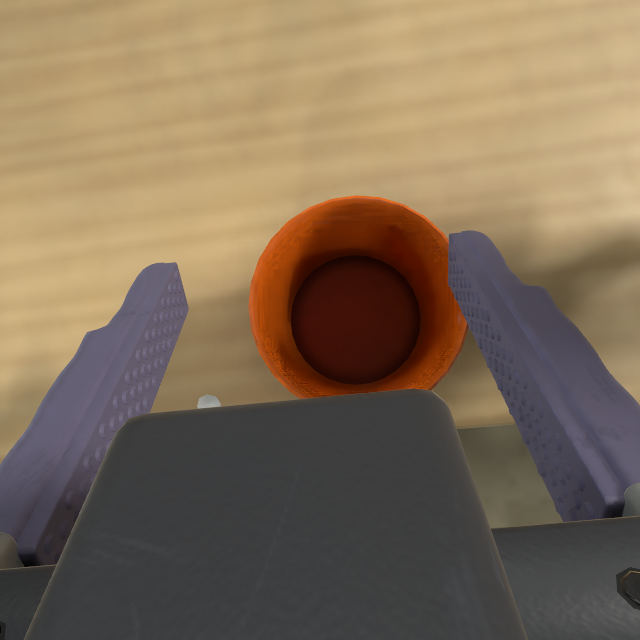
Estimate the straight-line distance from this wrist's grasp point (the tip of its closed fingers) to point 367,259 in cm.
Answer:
9.4

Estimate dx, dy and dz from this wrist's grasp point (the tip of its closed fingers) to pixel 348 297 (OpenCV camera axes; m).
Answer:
(0.015, 0.004, 0.089)

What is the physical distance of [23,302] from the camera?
0.266 metres

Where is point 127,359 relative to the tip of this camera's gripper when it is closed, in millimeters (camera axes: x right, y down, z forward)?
(-41, 23, -47)

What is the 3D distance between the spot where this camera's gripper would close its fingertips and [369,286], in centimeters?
9.2

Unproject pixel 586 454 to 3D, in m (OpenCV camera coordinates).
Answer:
(0.041, 0.021, 0.084)

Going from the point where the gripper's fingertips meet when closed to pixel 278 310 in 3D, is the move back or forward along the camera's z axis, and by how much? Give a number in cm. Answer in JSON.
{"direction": "forward", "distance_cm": 6.1}

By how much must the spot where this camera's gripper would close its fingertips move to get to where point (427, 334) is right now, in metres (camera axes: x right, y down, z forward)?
(0.048, 0.021, 0.068)

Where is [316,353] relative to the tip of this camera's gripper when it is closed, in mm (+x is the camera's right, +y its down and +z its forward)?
(0, 30, 87)

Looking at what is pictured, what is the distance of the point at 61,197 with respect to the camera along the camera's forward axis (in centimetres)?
26.9

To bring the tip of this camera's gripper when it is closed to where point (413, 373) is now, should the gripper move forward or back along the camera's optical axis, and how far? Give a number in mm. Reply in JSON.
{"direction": "forward", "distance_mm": 50}

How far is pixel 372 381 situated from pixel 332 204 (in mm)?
95

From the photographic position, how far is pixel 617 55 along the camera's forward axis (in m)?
0.261

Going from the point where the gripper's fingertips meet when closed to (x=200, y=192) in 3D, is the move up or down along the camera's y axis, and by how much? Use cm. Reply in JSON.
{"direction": "up", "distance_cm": 4.7}

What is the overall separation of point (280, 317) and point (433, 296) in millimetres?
65

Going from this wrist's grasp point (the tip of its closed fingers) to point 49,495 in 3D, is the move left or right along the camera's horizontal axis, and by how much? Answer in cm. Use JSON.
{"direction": "left", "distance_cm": 4.2}

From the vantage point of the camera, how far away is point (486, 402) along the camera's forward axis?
252mm

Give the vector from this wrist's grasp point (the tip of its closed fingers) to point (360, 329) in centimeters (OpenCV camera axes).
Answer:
(2.1, 1.9, 8.7)

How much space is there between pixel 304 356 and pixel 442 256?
0.088m

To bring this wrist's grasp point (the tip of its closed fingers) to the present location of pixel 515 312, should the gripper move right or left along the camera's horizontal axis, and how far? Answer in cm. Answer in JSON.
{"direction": "right", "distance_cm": 4.4}
